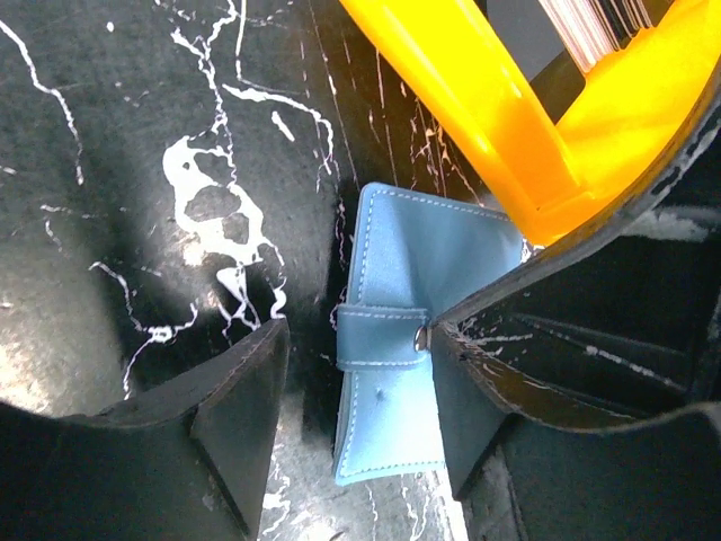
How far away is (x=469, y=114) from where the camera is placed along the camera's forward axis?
14.3 cm

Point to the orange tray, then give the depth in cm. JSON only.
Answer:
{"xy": [473, 102], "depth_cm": 14.1}

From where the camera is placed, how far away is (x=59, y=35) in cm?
11.8

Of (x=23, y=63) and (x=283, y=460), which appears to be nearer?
(x=23, y=63)

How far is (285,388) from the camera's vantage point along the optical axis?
0.513ft

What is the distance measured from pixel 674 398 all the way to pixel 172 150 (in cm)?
15.3

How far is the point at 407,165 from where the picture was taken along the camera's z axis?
17.3 centimetres

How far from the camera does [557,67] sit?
0.192 m

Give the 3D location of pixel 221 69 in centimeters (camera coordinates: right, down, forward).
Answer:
(-4.4, -6.5, 13.8)

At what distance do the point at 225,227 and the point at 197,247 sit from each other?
0.036 ft

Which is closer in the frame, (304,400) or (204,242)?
(204,242)

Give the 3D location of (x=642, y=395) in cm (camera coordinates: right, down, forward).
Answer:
(7.4, 3.2, 11.4)

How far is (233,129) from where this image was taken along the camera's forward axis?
14.1cm

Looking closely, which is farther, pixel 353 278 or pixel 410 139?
pixel 410 139

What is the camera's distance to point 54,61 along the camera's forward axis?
0.118 m

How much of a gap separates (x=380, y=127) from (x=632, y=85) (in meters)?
0.109

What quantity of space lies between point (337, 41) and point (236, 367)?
12.0 centimetres

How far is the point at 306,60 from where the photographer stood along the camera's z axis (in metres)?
0.150
